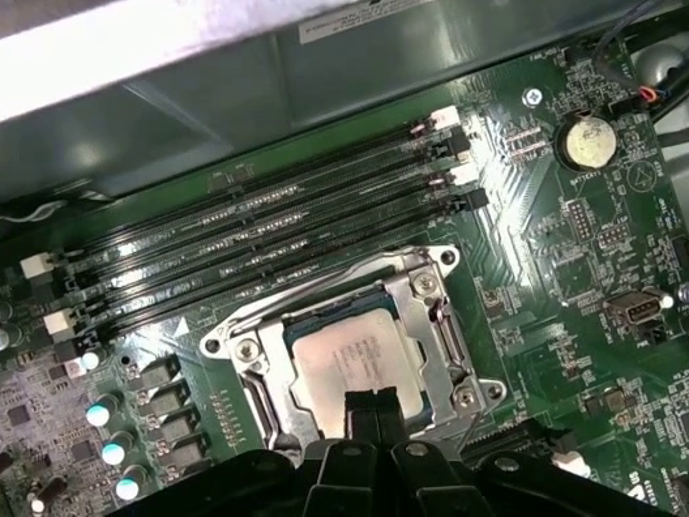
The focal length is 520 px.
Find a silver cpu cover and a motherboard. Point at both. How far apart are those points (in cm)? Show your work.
Silver cpu cover: pixel (298, 350), depth ~ 18.7 cm
Motherboard: pixel (471, 246), depth ~ 19.9 cm
Difference across the image ~ 7.5 cm
Depth difference = 19.9 - 18.7 = 1.2 cm
Total distance = sqrt(difference across the image**2 + depth difference**2) = sqrt(7.5**2 + 1.2**2) = 7.6 cm
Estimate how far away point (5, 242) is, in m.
0.19
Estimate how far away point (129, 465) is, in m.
0.19
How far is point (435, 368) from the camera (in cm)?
19.2
